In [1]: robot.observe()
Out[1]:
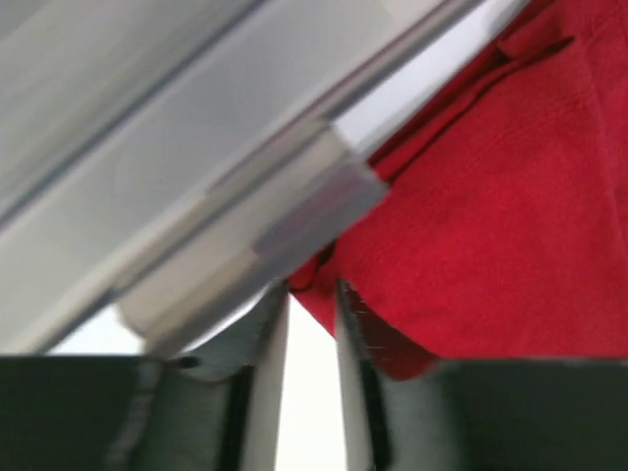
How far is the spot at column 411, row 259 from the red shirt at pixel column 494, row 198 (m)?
0.044 m
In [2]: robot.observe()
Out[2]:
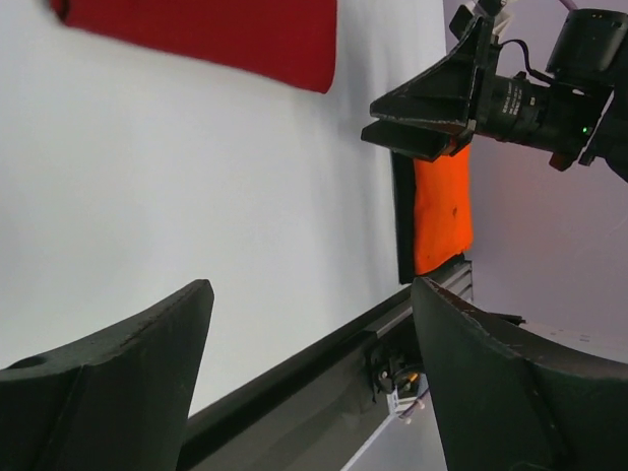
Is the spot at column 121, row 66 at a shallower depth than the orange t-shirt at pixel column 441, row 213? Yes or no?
yes
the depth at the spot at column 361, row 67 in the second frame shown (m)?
0.475 m
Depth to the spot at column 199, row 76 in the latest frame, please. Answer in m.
0.296 m
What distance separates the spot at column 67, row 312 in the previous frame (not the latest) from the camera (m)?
0.149 m
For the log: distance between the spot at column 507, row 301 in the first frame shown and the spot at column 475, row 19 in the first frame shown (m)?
0.133 m
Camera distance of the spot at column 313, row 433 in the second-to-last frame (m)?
0.214 m
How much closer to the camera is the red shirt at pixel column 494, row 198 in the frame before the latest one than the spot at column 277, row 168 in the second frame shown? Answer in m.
0.193 m
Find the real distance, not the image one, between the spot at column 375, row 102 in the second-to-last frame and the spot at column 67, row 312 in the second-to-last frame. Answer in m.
0.140 m
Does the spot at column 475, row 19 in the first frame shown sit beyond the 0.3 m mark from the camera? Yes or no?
no
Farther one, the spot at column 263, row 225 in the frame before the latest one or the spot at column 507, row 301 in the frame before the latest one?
the spot at column 507, row 301 in the frame before the latest one
